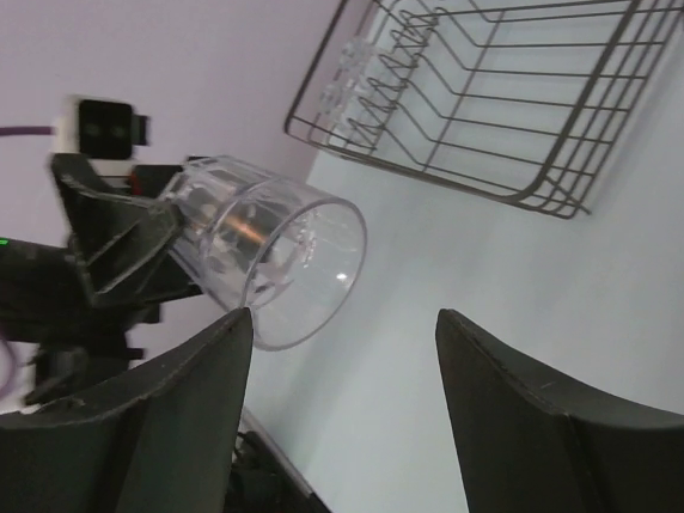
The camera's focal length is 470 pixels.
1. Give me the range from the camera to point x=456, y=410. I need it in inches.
4.9
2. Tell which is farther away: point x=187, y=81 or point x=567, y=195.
point x=187, y=81
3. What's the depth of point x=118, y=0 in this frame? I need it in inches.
24.6
